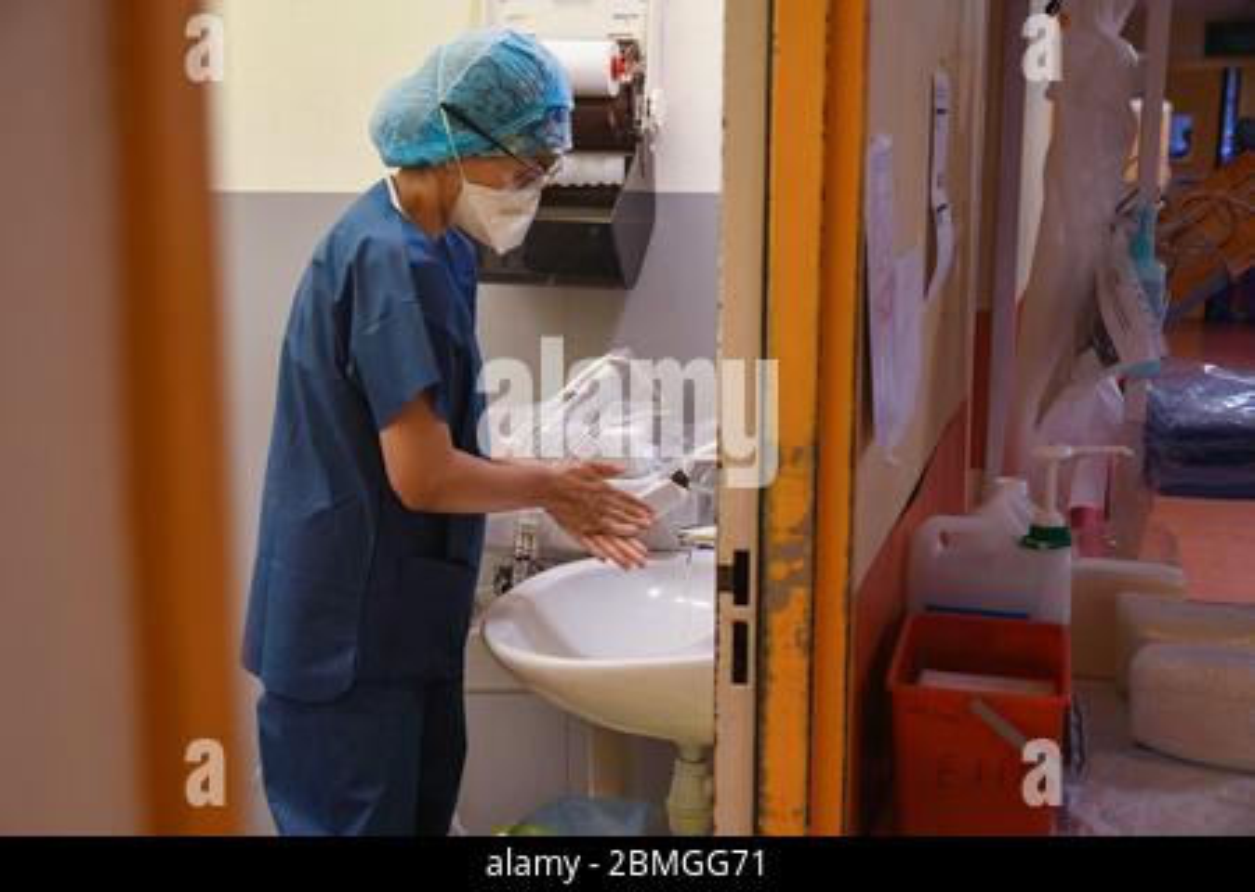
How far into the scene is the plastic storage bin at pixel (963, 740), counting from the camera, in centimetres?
208.1
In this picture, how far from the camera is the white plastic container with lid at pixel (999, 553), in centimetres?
239.7
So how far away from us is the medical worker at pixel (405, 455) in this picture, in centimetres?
246.9
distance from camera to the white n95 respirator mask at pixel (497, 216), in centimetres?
270.8
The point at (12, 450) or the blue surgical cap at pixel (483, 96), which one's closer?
point at (12, 450)
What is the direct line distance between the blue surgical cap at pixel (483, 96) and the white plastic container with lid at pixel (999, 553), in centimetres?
91.8
